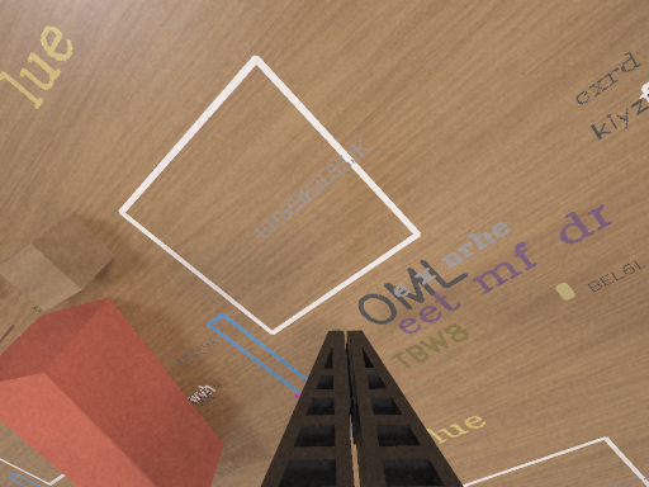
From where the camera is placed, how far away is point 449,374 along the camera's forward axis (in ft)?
0.594

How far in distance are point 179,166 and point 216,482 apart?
0.209 metres

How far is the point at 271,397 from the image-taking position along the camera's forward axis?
20.2cm

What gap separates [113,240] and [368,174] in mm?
104

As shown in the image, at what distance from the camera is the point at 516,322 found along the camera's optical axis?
162 mm

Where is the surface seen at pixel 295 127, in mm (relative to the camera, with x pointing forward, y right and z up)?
(129, -9, 37)

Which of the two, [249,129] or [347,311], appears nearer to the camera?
[249,129]

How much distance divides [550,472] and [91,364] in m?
0.230

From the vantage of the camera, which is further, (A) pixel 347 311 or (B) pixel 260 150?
(A) pixel 347 311

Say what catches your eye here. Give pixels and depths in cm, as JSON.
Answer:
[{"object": "block", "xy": [103, 403], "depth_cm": 16.0}, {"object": "cube", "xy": [57, 263], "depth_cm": 14.1}]

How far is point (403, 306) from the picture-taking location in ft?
0.534

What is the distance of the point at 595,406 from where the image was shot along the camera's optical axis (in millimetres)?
182

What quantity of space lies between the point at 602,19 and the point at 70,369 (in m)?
0.204

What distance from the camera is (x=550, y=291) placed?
0.499 ft

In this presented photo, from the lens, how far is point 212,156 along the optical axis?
13.7 centimetres

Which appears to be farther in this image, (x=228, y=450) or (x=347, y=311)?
(x=228, y=450)

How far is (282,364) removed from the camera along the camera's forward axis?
188 mm

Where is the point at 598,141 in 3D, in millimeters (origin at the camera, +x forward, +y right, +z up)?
(122, 84, 31)
